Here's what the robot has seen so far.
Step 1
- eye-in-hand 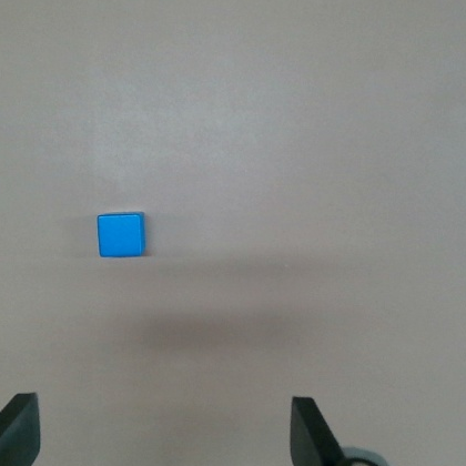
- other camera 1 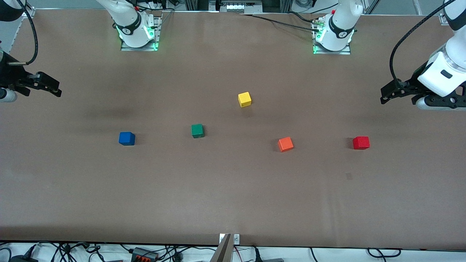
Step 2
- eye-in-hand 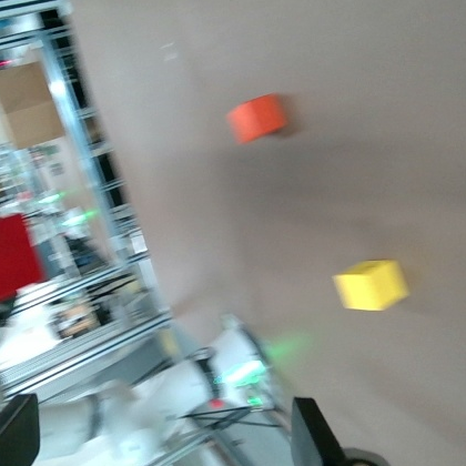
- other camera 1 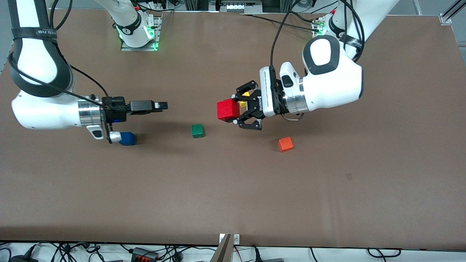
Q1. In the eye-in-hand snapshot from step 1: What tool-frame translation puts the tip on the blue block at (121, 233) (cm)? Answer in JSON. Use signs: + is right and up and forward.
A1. {"right_cm": -7.4, "up_cm": 3.9, "forward_cm": 34.3}

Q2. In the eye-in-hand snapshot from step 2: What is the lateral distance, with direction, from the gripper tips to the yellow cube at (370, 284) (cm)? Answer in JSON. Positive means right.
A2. {"right_cm": 22.5}

